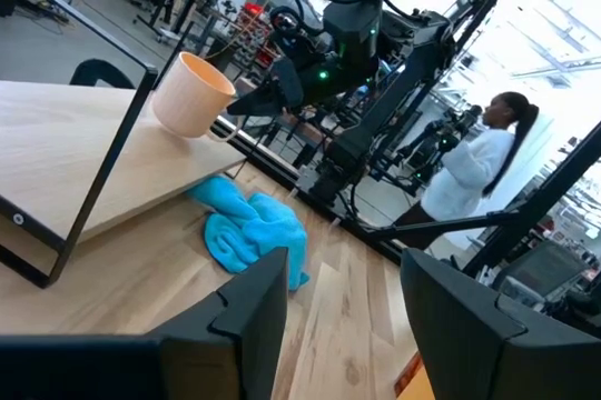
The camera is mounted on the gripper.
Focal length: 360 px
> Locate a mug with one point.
<191, 93>
